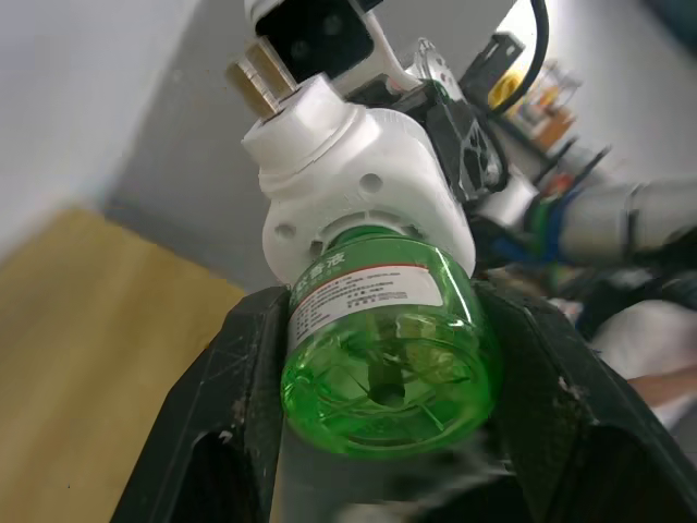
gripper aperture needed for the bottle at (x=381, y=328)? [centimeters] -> About 3 cm.
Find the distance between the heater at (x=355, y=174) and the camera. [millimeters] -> About 102 mm.
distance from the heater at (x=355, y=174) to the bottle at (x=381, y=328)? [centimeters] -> About 4 cm.
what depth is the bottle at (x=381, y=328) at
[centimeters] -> About 7 cm.
